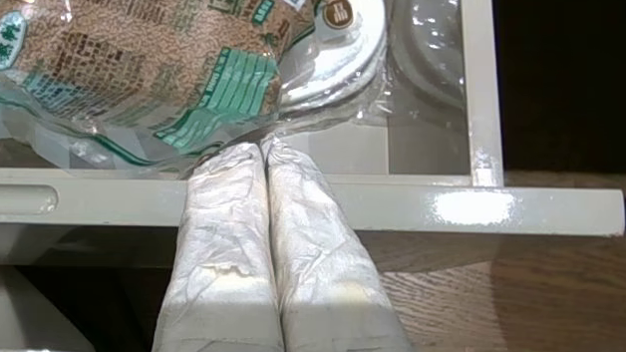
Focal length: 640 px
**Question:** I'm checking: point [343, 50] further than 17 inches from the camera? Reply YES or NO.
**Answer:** NO.

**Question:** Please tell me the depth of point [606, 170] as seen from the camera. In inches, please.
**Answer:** 34.9

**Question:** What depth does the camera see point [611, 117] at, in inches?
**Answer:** 35.8

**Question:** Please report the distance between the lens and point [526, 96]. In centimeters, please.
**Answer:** 90.0

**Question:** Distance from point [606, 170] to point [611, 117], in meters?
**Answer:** 0.073

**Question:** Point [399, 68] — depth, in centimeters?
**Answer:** 34.2

